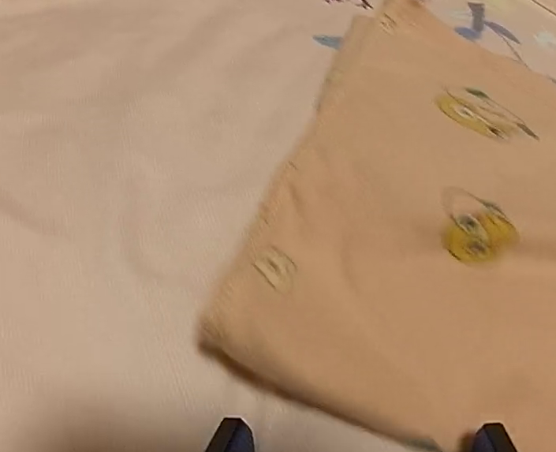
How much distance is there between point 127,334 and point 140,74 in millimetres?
122

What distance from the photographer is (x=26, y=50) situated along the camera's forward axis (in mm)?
203

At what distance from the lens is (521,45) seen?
1.018 ft

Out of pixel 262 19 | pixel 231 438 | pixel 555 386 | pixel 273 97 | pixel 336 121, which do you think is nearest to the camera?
pixel 231 438

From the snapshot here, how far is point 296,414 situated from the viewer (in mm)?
110

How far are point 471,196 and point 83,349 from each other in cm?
12.9

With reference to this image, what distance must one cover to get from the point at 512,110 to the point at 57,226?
0.635ft

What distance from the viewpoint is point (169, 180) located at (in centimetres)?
15.7

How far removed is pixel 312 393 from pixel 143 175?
9.1 centimetres

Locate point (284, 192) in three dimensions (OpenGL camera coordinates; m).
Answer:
(0.002, 0.010, -0.149)

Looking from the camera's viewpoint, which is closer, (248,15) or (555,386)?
(555,386)

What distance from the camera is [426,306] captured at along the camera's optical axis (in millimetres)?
126

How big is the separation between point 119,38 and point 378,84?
4.91 inches

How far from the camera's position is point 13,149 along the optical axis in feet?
0.520

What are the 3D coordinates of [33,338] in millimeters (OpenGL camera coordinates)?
(-65, -26, -113)

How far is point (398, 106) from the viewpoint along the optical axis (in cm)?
18.2

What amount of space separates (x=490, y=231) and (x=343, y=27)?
164 mm

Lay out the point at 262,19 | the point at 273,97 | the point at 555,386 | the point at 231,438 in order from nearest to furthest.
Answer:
the point at 231,438
the point at 555,386
the point at 273,97
the point at 262,19

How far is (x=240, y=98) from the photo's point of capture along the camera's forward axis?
7.62 inches

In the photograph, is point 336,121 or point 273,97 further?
point 273,97

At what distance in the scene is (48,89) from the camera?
18.3 centimetres

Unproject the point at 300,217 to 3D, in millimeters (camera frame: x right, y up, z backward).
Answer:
(7, 3, -145)

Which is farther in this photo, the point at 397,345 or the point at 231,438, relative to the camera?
the point at 397,345
